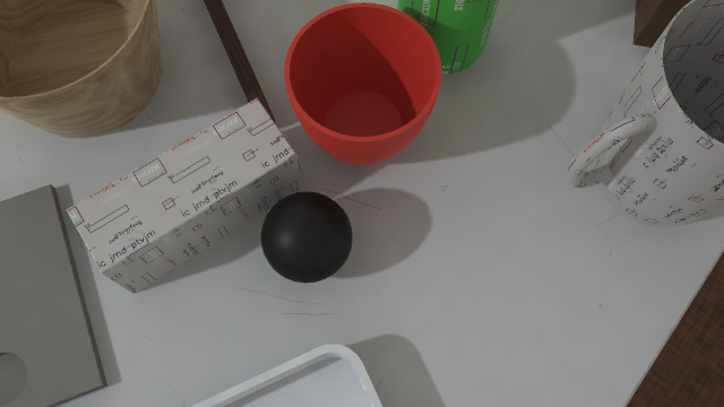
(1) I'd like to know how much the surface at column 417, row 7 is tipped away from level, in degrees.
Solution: 90
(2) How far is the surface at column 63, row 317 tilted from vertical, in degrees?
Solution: 90
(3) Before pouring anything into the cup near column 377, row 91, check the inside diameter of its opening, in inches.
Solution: 3.4
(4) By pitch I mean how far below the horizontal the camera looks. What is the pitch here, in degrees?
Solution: 71
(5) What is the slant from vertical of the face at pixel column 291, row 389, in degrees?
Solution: 90
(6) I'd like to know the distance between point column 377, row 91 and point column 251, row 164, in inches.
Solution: 4.8
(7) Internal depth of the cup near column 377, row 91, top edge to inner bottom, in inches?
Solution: 3.0
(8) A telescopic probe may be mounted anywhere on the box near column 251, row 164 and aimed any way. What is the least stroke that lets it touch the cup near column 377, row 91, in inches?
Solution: 0.5
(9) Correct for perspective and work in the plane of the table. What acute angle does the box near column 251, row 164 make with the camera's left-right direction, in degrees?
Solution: 34
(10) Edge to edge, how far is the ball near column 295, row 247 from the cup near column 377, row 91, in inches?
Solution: 1.0
